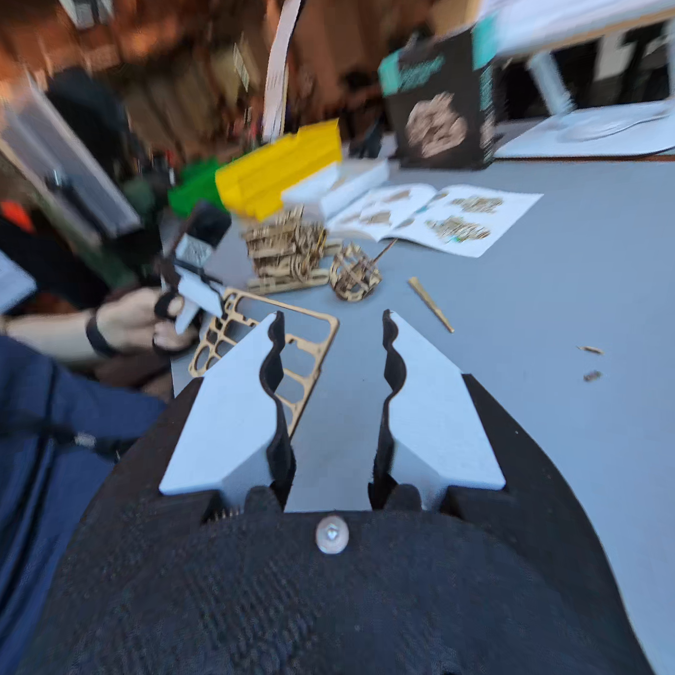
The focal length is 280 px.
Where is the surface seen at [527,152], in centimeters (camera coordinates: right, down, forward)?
(29.4, -28.7, 43.8)

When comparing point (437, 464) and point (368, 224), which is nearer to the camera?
point (437, 464)

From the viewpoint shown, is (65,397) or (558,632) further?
(65,397)

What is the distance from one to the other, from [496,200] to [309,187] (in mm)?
454

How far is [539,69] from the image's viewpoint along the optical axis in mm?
404

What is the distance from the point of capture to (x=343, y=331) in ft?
0.969

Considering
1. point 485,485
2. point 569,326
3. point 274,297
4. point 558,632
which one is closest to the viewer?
point 558,632

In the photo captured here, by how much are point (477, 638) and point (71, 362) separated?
501mm

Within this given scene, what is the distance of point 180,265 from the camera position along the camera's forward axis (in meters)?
0.333

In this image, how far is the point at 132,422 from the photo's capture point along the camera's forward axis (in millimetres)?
316

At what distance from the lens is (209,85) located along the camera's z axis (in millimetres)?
4908

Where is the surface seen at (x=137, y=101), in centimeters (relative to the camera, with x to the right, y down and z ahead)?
(-329.0, -388.7, 466.9)

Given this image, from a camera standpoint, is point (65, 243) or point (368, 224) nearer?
point (368, 224)

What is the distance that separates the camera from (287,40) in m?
1.027

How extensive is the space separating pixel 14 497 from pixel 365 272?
1.141 feet

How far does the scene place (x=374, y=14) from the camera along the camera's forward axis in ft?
15.147

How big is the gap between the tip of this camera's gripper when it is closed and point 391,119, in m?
0.556

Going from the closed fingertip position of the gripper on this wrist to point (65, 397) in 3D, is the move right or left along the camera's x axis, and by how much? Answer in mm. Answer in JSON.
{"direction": "left", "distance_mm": 277}

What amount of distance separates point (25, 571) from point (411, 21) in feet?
22.240

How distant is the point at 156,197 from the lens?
3.468ft

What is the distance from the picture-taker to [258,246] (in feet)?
1.260

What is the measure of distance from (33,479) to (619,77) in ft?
7.578

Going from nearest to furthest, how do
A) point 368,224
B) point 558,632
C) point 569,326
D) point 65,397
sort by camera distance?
point 558,632, point 569,326, point 65,397, point 368,224

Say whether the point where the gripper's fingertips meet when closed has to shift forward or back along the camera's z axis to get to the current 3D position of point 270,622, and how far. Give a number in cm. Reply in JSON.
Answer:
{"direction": "back", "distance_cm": 11.2}

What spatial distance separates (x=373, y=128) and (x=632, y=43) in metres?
1.284

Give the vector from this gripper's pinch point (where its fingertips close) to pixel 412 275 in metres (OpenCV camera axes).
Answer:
(0.087, -0.058, 0.169)

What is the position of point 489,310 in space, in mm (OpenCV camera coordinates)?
(133, -24, 248)
